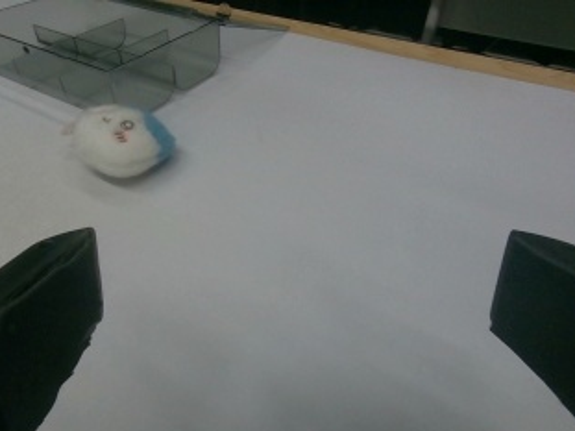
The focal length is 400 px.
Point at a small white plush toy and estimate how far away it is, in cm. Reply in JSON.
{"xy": [122, 141], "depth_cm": 23.2}
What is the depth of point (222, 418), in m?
0.150
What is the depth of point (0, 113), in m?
0.313
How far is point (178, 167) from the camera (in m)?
0.262
